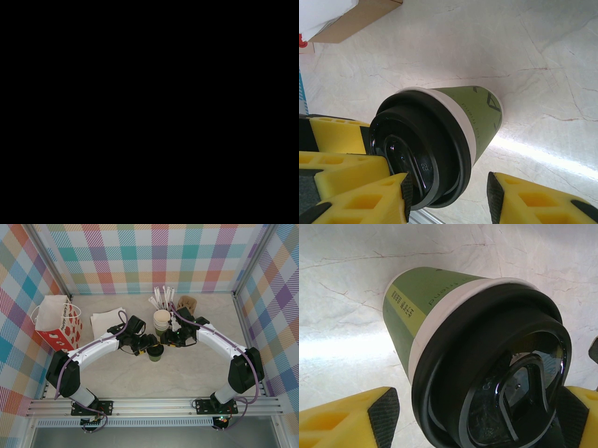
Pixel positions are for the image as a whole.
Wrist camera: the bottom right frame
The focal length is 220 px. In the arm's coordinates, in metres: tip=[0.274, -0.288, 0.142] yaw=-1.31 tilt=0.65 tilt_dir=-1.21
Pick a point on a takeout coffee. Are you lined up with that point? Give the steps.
Takeout coffee: at (409, 311)
Spot straight below the gripper: (477, 397)
Offset right in the picture: about -0.007 m
Offset up in the picture: about 0.026 m
Picture right, in the arm's axes = (cos(yaw), sin(yaw)) = (cos(-1.31), sin(-1.31)) = (0.258, -0.966)
Picture up, in the arm's axes = (-sin(yaw), cos(yaw)) = (0.966, 0.258)
Move = offset right * picture right + offset up * picture up = -0.007 * (0.258, -0.966) + 0.026 * (0.966, 0.258) = (0.023, 0.013) m
Target = tip + move = (0.274, -0.288) + (0.023, 0.013) = (0.297, -0.275) m
Distance to move = sqrt(0.023^2 + 0.013^2) = 0.026 m
Lined up (within 0.02 m)? 0.026 >= 0.02, so no
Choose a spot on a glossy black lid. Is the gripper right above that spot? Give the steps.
Glossy black lid: at (495, 375)
Spot straight below the gripper: (477, 397)
Offset right in the picture: about 0.004 m
Offset up in the picture: about 0.012 m
Picture right, in the arm's axes = (cos(yaw), sin(yaw)) = (cos(-1.31), sin(-1.31)) = (0.258, -0.966)
Picture up, in the arm's axes = (-sin(yaw), cos(yaw)) = (0.966, 0.258)
Move = offset right * picture right + offset up * picture up = 0.004 * (0.258, -0.966) + 0.012 * (0.966, 0.258) = (0.013, -0.001) m
Target = tip + move = (0.274, -0.288) + (0.013, -0.001) = (0.287, -0.289) m
Distance to move = sqrt(0.013^2 + (-0.001)^2) = 0.013 m
Lined up (within 0.02 m)? 0.013 < 0.02, so yes
